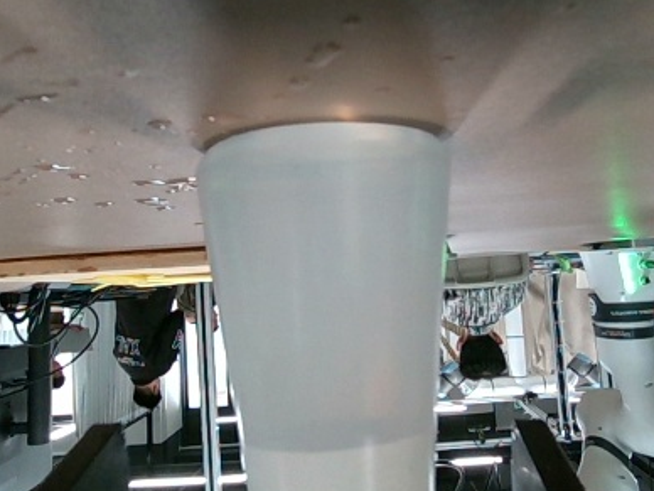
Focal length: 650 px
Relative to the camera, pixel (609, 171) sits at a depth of 11 in.
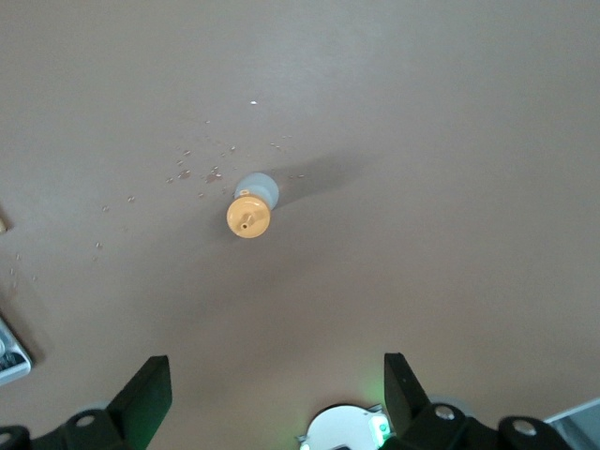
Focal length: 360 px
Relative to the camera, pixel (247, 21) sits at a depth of 21 in.
